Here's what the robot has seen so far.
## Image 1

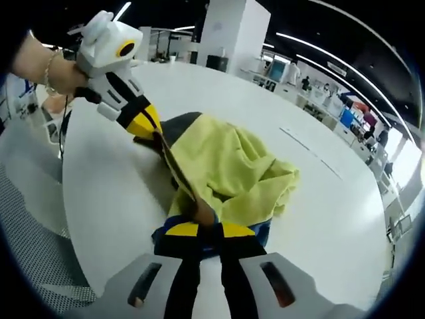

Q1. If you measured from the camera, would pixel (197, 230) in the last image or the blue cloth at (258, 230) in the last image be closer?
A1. Pixel (197, 230) in the last image.

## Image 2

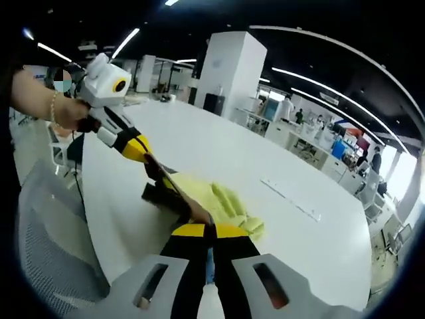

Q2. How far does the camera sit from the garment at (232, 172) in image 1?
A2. 19.4 centimeters.

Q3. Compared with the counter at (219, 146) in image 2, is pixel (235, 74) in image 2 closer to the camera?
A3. No.

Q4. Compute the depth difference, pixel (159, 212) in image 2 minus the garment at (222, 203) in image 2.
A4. -5.1 centimeters.

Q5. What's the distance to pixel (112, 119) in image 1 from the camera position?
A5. 14.2 centimeters.

